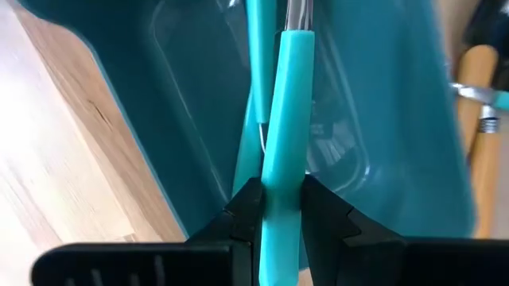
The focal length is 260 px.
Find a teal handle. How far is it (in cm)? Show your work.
Location: (283, 170)
Edge pixels: (264, 156), (306, 160)
Span in pixels = sqrt((306 - 264)**2 + (160 - 156)**2) = 42 px
Physical span ~ 1.5 cm
Depth = focal length * physical span / span in pixels = 260 * 1.5 / 42 = 9.3 cm
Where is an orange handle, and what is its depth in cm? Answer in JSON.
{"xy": [478, 63], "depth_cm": 16.4}
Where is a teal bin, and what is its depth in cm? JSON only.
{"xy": [169, 44], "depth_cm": 17.4}
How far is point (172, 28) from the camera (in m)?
0.171
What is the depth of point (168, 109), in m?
0.176
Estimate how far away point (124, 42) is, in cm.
15.2
